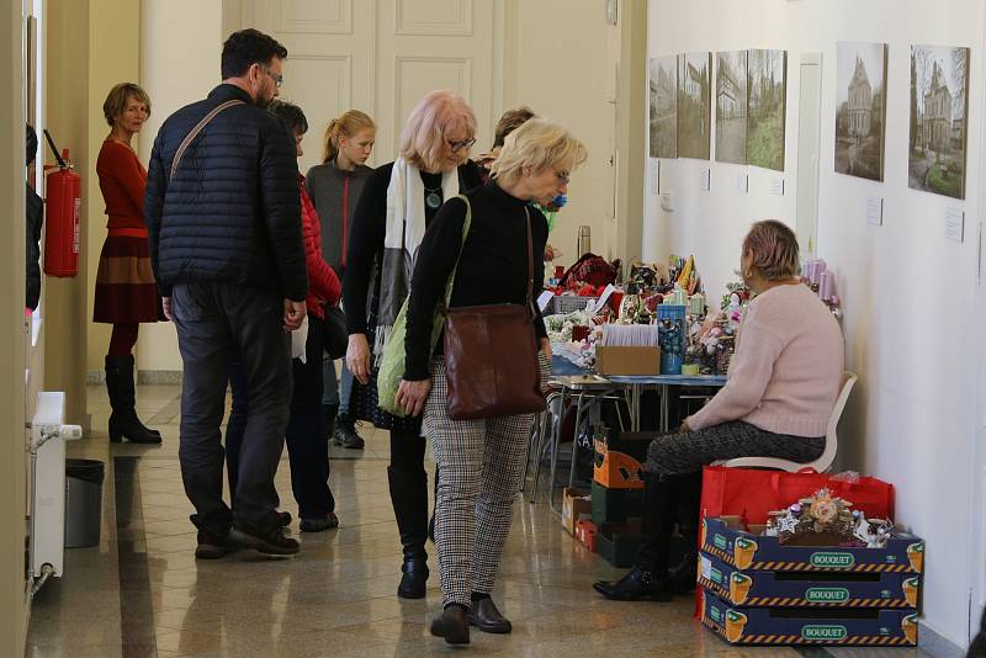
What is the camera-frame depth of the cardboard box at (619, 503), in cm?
889.6
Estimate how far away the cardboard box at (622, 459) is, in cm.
891.2
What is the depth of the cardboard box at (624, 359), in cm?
929.4
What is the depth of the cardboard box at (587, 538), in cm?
922.3
